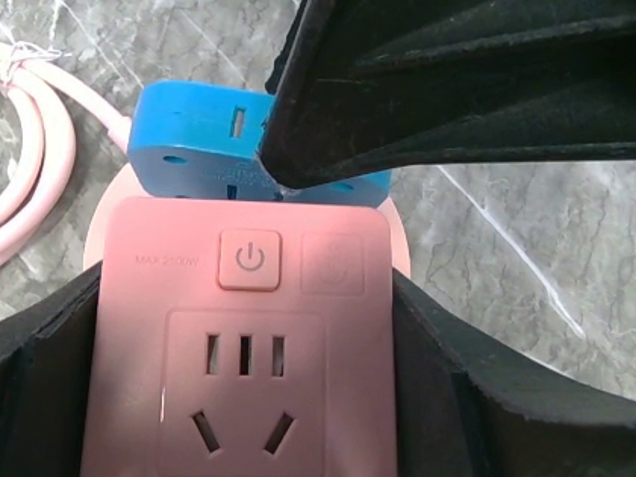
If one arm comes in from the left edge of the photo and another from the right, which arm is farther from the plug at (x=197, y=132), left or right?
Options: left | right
right
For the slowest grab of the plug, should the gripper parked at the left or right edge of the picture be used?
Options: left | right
right
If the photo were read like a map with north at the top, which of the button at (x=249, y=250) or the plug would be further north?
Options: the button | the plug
the plug
